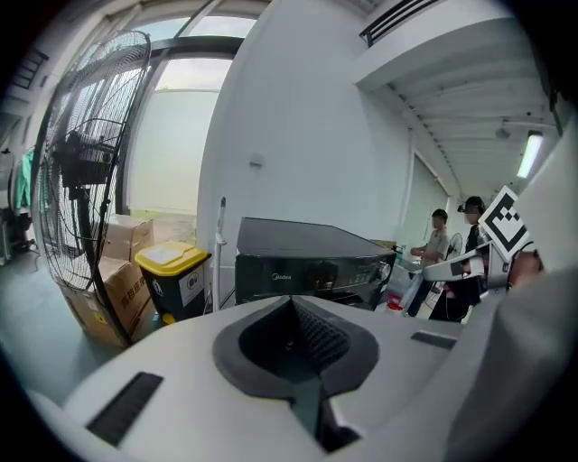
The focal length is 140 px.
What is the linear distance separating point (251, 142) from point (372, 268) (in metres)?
1.01

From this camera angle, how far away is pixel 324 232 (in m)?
0.64

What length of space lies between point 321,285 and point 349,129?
52.69 inches

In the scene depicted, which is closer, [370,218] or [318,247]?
[318,247]

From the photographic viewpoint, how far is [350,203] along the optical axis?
1.22m

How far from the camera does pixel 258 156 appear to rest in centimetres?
87.0

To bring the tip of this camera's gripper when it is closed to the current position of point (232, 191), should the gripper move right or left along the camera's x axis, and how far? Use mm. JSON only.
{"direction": "left", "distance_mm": 407}

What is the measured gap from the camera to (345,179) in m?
1.13

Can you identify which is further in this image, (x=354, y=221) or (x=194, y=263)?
(x=354, y=221)

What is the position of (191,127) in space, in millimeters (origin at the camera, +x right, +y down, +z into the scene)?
(-812, -840, 805)

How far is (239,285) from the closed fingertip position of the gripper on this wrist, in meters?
0.23

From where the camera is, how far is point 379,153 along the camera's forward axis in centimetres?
119.5

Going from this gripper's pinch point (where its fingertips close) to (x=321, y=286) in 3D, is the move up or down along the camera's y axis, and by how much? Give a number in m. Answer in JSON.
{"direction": "down", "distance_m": 0.097}

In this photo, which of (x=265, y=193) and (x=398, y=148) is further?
(x=398, y=148)

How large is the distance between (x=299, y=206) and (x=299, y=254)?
0.78m

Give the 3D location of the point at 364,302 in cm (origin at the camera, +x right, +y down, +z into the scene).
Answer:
(27.8, 27.4, 43.8)

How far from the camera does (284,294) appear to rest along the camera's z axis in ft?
1.04

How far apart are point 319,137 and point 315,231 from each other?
828 millimetres

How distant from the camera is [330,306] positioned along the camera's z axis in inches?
3.52

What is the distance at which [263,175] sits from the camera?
2.999ft

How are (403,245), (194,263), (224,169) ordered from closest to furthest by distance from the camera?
(194,263) → (224,169) → (403,245)

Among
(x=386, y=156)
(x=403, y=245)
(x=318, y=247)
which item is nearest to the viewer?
(x=318, y=247)

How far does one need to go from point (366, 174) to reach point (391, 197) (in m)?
0.55

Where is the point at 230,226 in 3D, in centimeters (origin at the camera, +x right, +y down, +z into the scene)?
(-42.9, -2.2, 93.3)

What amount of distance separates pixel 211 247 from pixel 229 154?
0.67 meters

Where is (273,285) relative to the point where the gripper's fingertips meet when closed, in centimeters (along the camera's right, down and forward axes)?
(-4.8, 7.8, 19.6)

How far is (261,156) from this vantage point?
34.46 inches
